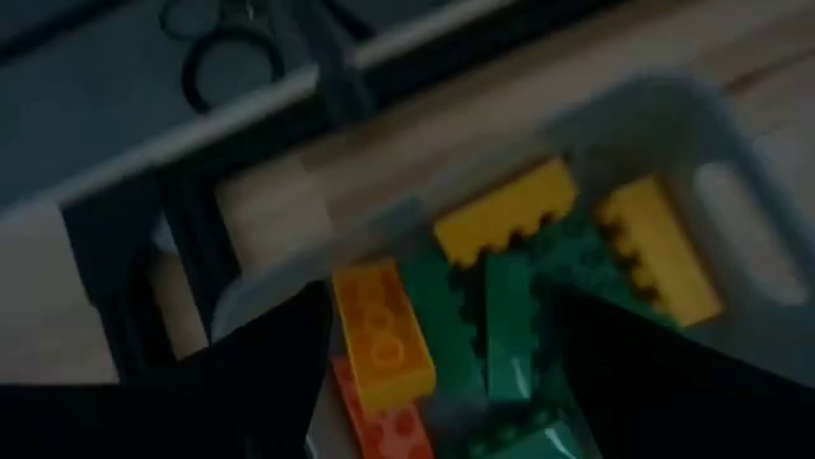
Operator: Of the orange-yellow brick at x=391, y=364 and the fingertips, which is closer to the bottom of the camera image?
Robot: The orange-yellow brick at x=391, y=364
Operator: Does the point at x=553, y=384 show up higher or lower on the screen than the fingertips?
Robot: Lower
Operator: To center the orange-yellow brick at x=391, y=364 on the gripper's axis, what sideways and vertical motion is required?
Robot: Left: 18 mm, down: 55 mm
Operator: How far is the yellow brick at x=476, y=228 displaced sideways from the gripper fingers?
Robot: Right: 19 mm
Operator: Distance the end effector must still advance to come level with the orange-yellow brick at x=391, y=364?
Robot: 47 mm
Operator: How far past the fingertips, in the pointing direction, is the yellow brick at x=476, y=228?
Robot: 78 mm
